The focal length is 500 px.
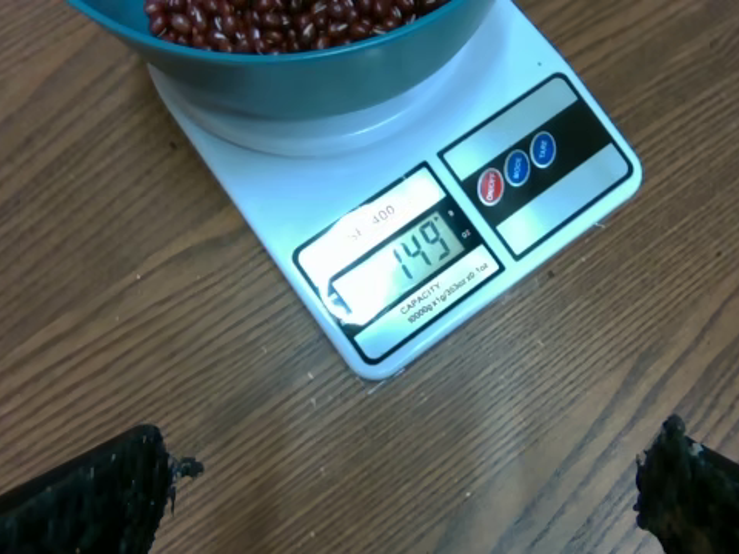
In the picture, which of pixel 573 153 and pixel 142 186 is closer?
pixel 573 153

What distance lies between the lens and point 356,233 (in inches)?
8.04

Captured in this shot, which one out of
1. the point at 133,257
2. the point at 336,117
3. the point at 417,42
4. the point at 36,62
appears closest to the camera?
the point at 417,42

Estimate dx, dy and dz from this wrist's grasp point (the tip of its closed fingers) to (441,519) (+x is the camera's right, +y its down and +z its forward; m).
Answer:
(0.021, 0.063, 0.102)

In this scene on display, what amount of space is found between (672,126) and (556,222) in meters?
0.084

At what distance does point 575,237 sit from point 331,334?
108 millimetres

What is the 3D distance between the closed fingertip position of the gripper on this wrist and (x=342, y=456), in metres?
0.118

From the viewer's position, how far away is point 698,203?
0.216m

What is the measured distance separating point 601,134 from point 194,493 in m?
0.225

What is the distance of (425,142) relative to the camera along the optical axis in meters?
0.208

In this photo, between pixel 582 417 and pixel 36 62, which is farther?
pixel 36 62

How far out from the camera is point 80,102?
0.248m

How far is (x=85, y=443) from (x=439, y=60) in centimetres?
20.3

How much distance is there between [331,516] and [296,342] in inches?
2.80

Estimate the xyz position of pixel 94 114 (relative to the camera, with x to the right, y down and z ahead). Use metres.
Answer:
(-0.128, -0.076, 0.246)

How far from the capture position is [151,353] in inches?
8.64

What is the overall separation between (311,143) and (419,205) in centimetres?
4.9

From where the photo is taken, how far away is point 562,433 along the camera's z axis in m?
0.200

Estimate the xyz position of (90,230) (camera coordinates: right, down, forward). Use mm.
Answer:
(-123, -21, 234)

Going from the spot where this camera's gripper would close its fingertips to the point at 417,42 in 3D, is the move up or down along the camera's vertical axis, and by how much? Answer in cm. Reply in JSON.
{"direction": "up", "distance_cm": 9.9}

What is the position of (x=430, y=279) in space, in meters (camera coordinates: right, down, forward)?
(0.025, 0.001, 0.201)

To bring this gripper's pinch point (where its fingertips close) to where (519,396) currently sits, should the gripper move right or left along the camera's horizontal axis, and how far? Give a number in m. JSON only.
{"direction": "right", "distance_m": 0.055}

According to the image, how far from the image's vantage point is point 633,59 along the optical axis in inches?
9.18

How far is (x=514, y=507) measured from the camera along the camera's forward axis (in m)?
0.195

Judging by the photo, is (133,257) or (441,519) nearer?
(441,519)

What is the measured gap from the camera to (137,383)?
217 millimetres

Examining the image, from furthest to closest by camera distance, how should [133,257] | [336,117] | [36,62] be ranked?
[36,62] > [133,257] > [336,117]
